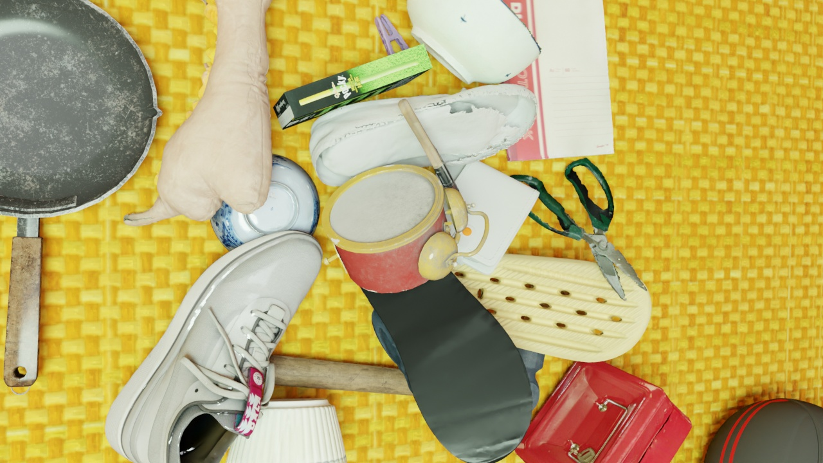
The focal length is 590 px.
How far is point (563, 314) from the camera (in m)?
0.641
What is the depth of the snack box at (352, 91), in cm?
59.5
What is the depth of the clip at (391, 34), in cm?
64.6
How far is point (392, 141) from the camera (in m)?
0.581
